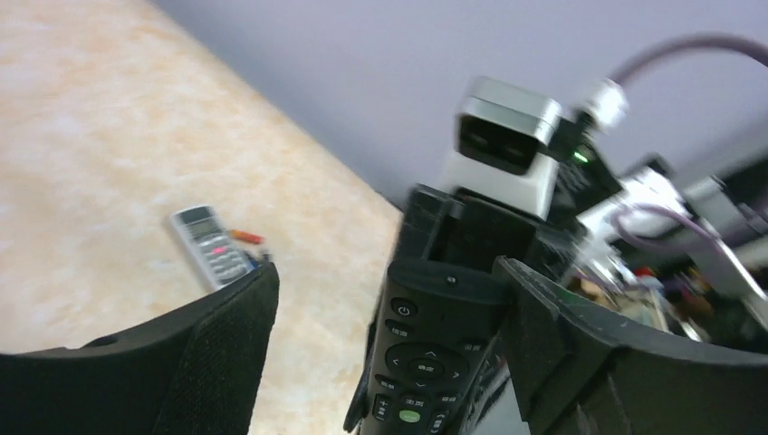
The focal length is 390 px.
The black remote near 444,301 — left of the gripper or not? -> no
